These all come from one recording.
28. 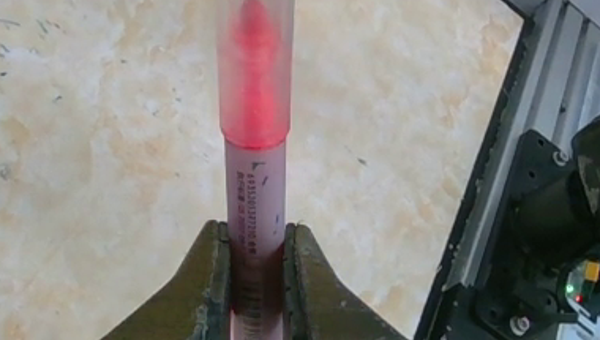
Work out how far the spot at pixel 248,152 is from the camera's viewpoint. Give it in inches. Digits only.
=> 4.6
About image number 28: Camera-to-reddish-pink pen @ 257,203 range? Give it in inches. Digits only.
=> 4.8
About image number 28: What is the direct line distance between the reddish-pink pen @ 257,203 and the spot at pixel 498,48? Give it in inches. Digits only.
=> 22.3
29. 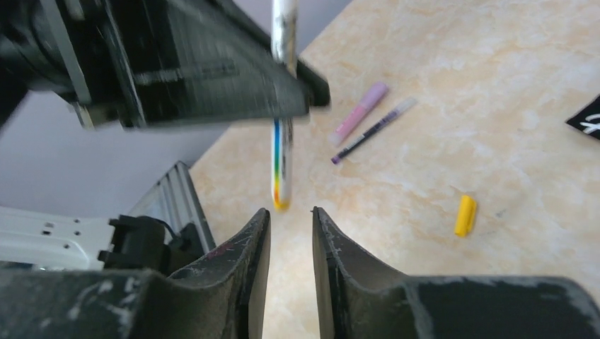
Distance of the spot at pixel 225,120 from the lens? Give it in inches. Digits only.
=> 5.3
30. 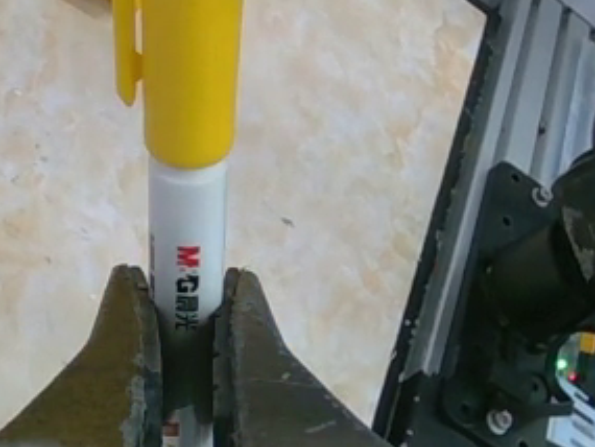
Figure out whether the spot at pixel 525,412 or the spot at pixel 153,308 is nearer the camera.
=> spot at pixel 153,308
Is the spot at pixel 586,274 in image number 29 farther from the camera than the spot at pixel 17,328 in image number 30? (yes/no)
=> No.
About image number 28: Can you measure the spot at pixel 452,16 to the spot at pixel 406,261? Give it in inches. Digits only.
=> 10.3
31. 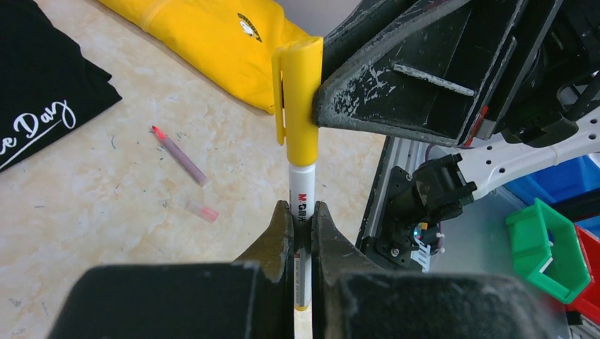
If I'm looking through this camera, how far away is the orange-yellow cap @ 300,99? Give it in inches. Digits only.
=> 3.7
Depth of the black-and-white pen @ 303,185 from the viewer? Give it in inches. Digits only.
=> 4.5
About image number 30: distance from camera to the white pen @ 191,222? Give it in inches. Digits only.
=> 4.4
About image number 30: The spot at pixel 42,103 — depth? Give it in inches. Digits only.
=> 17.9
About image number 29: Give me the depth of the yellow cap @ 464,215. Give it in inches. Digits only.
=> 12.0
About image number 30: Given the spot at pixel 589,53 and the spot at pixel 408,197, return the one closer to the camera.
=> spot at pixel 408,197
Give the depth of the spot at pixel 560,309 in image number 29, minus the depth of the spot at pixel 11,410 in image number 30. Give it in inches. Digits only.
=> -13.7
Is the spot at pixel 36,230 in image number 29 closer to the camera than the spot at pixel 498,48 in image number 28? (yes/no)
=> Yes.
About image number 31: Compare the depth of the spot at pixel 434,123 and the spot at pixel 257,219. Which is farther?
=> spot at pixel 257,219
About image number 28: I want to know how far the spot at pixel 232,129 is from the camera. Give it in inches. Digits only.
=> 4.5
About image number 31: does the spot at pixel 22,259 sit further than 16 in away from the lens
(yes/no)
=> No.
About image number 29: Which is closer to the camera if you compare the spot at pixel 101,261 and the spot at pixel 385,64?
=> spot at pixel 101,261
